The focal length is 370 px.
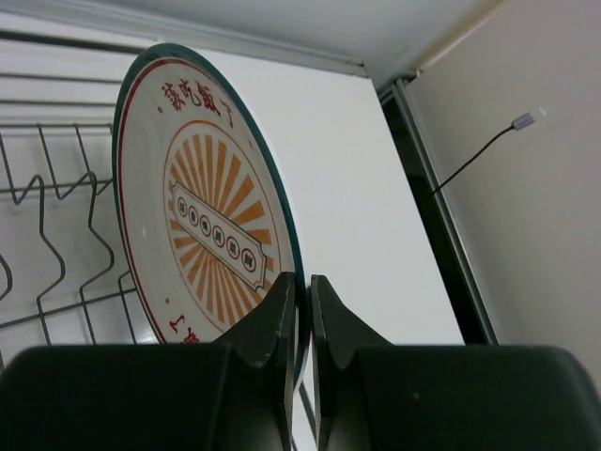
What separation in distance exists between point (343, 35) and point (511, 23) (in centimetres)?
33.6

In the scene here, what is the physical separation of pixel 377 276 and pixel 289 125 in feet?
0.87

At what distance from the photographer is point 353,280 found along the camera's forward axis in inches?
20.86

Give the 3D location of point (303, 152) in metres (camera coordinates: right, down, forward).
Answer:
(-0.005, -0.116, 0.554)

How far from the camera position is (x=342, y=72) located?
693 millimetres

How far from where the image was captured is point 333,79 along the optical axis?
2.156 ft

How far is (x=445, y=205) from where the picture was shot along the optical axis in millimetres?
843

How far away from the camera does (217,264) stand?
0.685ft

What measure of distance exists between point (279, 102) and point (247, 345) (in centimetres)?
52.8

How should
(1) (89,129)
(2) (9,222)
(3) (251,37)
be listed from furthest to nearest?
(3) (251,37) → (1) (89,129) → (2) (9,222)

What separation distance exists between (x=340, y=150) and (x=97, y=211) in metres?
0.37

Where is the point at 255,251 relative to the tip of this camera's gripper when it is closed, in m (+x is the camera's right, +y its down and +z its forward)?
(-0.023, -0.011, 0.034)

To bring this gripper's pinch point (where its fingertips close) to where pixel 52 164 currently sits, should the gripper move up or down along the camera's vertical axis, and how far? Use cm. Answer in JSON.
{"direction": "up", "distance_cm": 8.5}

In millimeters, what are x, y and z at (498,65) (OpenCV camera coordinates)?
(389, -336, 745)

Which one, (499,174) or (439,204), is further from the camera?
(439,204)

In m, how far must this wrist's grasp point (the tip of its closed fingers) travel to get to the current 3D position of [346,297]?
0.37

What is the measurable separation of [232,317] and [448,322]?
0.51 metres

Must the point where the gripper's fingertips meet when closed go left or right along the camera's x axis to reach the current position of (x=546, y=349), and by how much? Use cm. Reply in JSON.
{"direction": "right", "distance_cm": 2.5}

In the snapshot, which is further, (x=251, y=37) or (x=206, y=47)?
(x=251, y=37)

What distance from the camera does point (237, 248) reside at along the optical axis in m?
0.19

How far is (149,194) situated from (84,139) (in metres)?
0.20

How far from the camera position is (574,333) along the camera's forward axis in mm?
693

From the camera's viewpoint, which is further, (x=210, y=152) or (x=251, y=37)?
(x=251, y=37)

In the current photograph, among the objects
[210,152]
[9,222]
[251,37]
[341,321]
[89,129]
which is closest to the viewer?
[341,321]

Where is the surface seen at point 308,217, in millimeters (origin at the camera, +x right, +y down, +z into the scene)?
(2, -18, 520)

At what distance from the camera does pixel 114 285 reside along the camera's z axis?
1.157ft

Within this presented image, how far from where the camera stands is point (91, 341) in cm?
32.7
